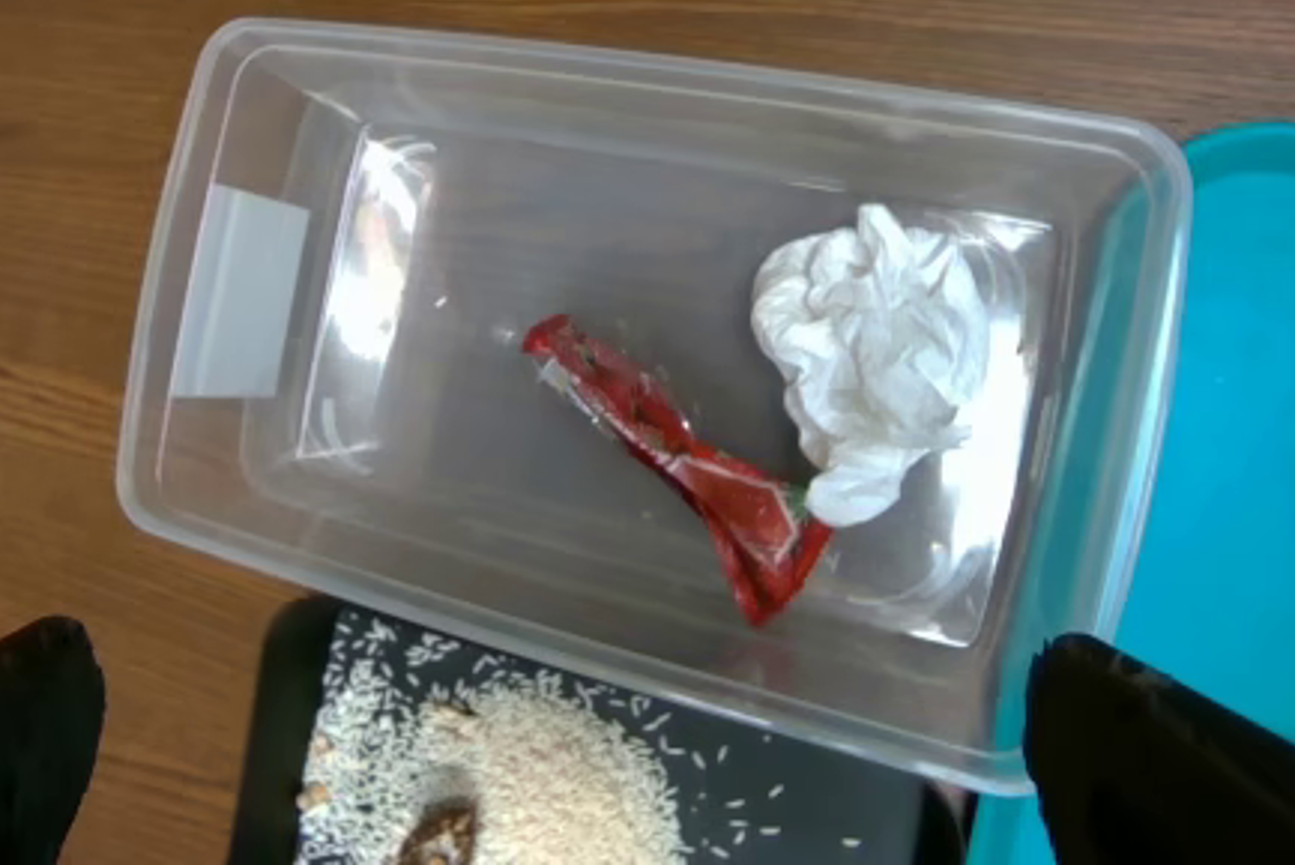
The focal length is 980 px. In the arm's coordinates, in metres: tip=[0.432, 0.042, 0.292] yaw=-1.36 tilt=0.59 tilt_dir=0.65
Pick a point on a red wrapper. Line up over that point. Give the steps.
Red wrapper: at (767, 537)
Where the gripper would land: (767, 476)
Gap right in the image ≈ -0.001 m
Gap up in the image ≈ -0.023 m
Image right, in the arm's axes = (cos(yaw), sin(yaw)) = (cos(-1.36), sin(-1.36)) = (0.209, -0.978)
Image up, in the arm's axes = (-sin(yaw), cos(yaw)) = (0.978, 0.209)
Move = gap right × image right + gap up × image up = -0.001 × (0.209, -0.978) + (-0.023) × (0.978, 0.209) = (-0.023, -0.004) m
Goal = tip + move = (0.432, 0.042) + (-0.023, -0.004) = (0.409, 0.038) m
Length of the move = √((-0.023)² + (-0.004)²) = 0.023 m
Already lined up (within 0.02 m)? 0.023 ≥ 0.02, so no
